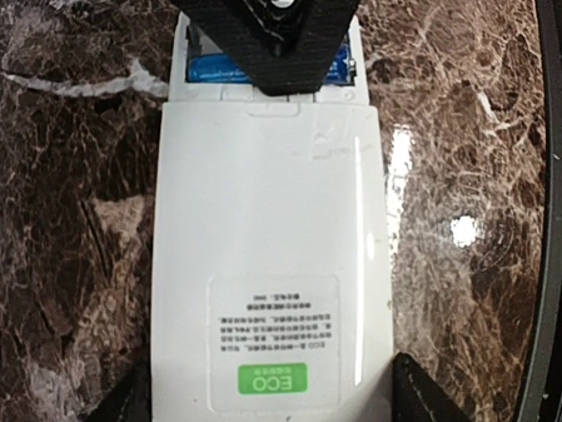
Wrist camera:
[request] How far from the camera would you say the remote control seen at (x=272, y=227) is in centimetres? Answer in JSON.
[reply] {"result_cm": 9.4}
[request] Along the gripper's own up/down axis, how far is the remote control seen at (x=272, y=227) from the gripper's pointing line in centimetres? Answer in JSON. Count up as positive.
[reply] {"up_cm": 3.4}
